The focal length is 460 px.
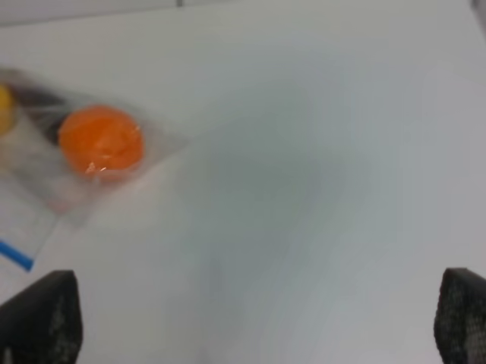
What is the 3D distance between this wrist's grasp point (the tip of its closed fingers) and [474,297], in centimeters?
5.0

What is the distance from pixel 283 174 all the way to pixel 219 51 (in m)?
0.19

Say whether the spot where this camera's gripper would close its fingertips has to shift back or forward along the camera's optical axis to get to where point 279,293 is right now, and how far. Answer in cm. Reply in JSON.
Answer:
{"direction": "forward", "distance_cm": 26.6}

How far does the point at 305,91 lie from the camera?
0.51 metres

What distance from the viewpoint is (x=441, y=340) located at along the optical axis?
0.12 metres

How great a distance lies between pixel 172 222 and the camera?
447mm

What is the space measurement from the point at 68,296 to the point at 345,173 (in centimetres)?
37.2

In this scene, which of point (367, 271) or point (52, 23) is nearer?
point (367, 271)

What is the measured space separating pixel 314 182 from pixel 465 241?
14.3 cm

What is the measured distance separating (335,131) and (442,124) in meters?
0.11

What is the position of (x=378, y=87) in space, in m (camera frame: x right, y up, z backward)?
(0.151, 0.107, -0.506)

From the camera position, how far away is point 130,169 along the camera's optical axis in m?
0.46

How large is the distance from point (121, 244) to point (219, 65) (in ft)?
0.80

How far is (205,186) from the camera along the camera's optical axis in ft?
1.52

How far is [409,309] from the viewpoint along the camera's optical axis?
14.65 inches

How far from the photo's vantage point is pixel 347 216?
0.43 metres

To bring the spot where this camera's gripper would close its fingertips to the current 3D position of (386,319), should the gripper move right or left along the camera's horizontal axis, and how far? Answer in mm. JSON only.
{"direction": "right", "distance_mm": 111}

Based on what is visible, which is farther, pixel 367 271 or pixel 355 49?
pixel 355 49

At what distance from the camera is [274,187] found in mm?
454

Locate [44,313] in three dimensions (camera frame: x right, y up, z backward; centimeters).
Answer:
(-4.3, -2.8, -10.1)

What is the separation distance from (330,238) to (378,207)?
58mm

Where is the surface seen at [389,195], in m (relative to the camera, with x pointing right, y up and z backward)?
(0.141, -0.010, -0.436)

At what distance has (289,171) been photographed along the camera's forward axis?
1.514 ft

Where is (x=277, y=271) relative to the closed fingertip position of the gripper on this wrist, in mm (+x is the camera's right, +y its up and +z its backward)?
(27, -45, -279)
